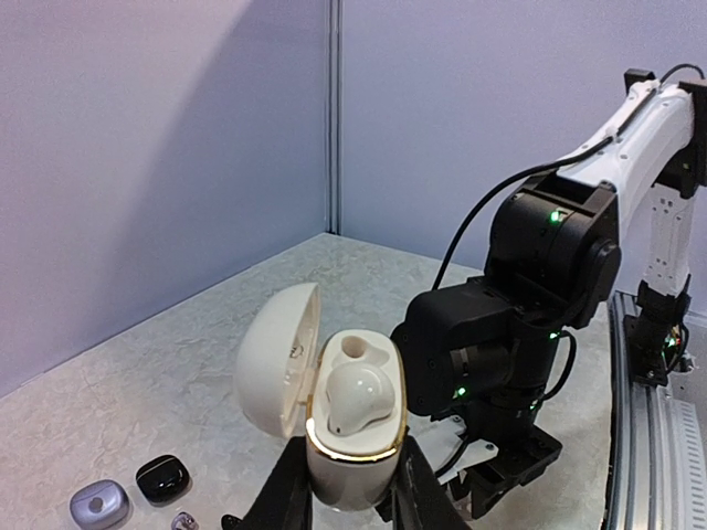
(1) Is the spot at (586, 215) or is the spot at (161, 86) the farther one from the camera? Answer in JSON.
Solution: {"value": "spot at (161, 86)"}
(2) Quick sanity check: the spot at (118, 204) more than 35 centimeters out from the camera? Answer in JSON.
Solution: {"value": true}
(3) What is the true 3D distance from the spot at (118, 204) to the spot at (266, 182)? Measure in centimeters. Answer in JSON.
Solution: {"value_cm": 34.2}
(4) Checking: how far is the spot at (422, 269) from the spot at (161, 86)? Measure in centimeters. Answer in JSON.
Solution: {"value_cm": 61.2}
